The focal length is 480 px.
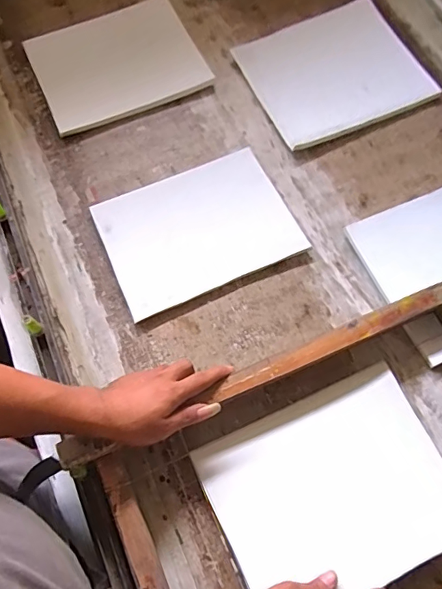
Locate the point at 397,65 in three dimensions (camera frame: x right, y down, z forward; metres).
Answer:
(0.280, -0.369, 0.790)

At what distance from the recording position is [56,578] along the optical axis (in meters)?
0.39

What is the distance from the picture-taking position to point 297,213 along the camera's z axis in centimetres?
72.1

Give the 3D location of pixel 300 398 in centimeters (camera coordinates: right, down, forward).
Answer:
(10.0, 13.3, 63.0)

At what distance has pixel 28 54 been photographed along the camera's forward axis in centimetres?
78.3

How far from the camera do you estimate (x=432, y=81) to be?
787mm

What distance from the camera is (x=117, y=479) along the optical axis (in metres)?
0.54

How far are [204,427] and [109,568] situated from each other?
0.613ft

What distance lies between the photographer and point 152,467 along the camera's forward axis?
1.914 ft

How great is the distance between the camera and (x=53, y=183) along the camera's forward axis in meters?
0.72

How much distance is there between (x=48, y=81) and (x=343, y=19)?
1.653ft

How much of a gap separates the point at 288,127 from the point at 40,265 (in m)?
0.44

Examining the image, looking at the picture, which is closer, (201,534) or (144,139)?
(201,534)

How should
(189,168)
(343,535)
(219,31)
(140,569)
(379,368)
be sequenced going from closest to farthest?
(140,569) → (343,535) → (379,368) → (189,168) → (219,31)

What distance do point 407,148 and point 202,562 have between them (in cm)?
64.7

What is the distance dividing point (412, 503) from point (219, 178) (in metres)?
0.49

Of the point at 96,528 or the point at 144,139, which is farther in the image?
the point at 144,139

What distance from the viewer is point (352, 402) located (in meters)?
0.62

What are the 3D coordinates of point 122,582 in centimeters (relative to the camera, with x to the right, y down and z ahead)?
(-10.8, 31.1, 51.6)

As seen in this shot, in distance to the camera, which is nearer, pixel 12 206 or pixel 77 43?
pixel 12 206

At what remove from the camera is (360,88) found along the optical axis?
77.5cm

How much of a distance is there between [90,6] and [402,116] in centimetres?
56.1

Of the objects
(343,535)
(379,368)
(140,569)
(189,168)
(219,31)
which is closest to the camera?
(140,569)
